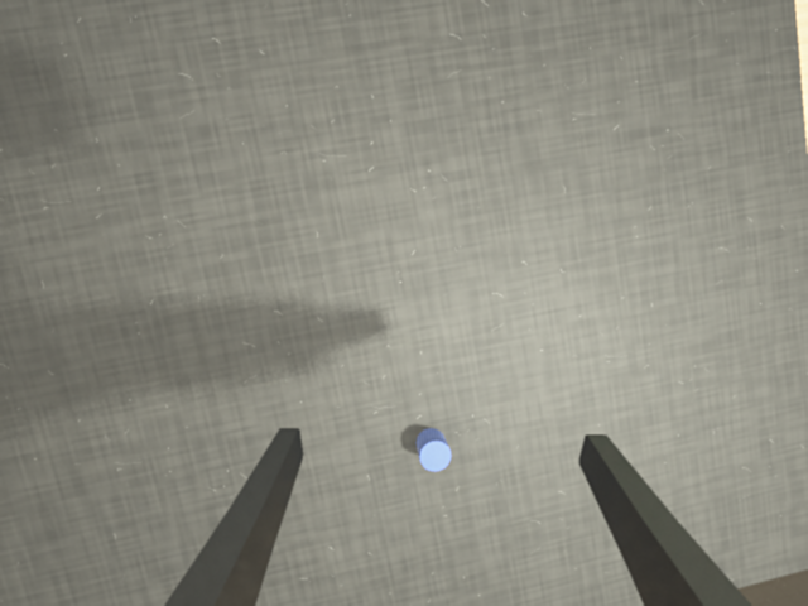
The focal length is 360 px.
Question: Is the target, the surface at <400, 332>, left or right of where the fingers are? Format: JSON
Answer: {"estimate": "left"}

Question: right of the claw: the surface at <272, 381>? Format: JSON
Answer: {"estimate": false}

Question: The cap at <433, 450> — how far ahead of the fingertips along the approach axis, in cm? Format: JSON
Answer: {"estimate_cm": 7.6}

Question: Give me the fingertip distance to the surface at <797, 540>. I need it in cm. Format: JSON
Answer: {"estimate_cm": 36.2}

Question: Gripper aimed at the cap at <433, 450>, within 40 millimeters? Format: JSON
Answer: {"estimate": false}

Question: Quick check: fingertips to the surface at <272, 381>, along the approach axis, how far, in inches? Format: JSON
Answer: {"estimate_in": 3.8}

